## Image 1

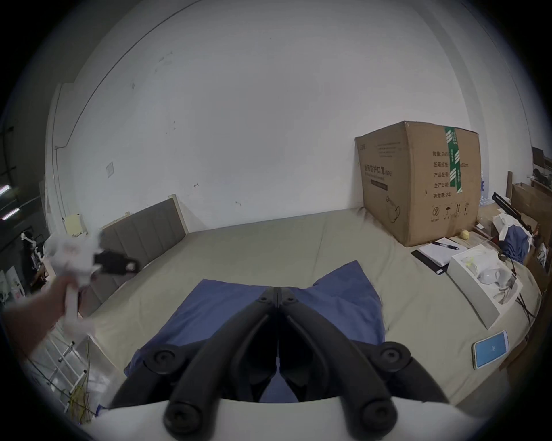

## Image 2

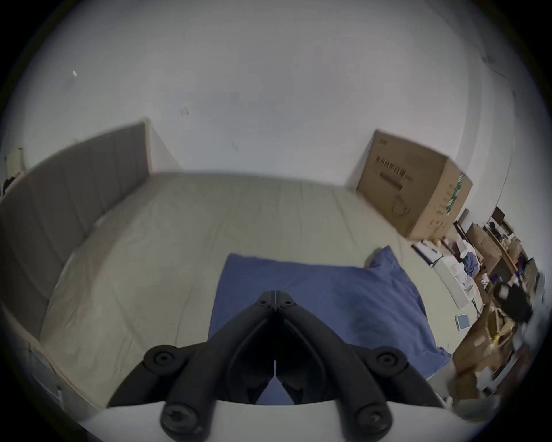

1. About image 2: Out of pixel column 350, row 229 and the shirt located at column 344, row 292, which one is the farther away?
Pixel column 350, row 229 is farther.
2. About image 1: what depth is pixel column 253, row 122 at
Roughly 1003 millimetres.
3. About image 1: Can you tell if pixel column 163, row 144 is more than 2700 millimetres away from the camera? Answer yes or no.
no
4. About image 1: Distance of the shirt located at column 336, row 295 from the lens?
It's 422 millimetres away.
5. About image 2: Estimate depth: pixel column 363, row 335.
Estimated at 297 millimetres.
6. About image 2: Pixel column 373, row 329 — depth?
Close to 309 millimetres.
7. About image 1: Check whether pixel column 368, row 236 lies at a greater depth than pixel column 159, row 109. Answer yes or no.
no
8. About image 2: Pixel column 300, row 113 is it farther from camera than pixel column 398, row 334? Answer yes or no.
yes
